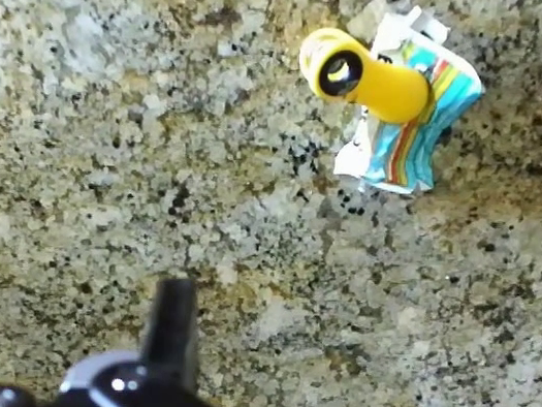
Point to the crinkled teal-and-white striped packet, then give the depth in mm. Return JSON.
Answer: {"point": [409, 152], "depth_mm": 442}
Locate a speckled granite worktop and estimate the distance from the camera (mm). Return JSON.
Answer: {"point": [11, 132], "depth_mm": 457}
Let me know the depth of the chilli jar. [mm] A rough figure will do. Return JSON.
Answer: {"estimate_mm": null}
